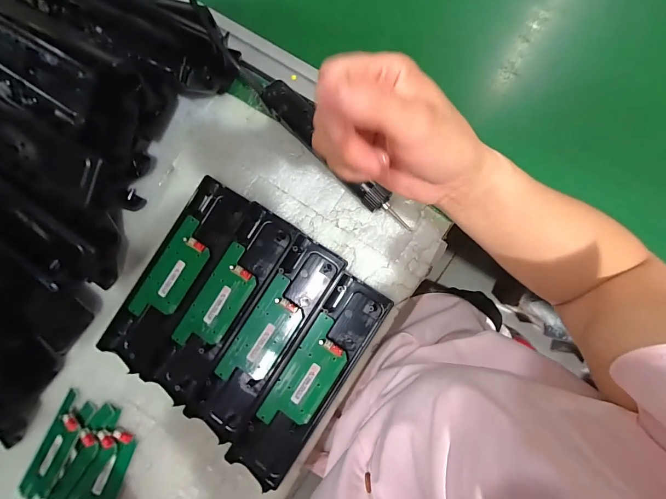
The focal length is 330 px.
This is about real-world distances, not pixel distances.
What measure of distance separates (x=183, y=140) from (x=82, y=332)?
0.273 metres

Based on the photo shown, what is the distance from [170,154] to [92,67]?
5.15 inches

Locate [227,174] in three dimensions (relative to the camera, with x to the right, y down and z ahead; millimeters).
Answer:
(-135, -97, 418)

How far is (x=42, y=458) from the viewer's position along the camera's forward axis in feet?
1.309

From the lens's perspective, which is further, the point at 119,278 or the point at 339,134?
the point at 119,278

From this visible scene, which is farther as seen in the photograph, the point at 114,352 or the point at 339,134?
the point at 114,352

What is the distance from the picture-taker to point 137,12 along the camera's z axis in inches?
14.86

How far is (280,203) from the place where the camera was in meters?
0.407

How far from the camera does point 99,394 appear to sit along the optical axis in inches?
15.81

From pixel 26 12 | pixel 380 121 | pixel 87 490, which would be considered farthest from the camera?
pixel 87 490

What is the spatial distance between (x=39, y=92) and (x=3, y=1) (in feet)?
0.404

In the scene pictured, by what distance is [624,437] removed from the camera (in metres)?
0.156

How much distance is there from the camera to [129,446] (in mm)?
387

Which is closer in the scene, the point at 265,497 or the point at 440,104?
the point at 440,104

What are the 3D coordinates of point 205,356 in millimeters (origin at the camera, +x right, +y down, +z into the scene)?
(-152, 127, 388)

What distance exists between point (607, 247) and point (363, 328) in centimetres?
23.4

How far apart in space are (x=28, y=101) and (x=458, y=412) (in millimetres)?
478

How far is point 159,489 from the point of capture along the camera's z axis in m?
0.386

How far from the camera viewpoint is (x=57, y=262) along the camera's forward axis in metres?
0.370

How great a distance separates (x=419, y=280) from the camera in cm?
38.6

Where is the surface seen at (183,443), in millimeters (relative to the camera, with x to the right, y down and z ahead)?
(-177, 230, 387)

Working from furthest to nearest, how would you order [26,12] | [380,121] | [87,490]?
[87,490]
[26,12]
[380,121]

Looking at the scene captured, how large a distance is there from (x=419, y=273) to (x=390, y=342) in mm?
100
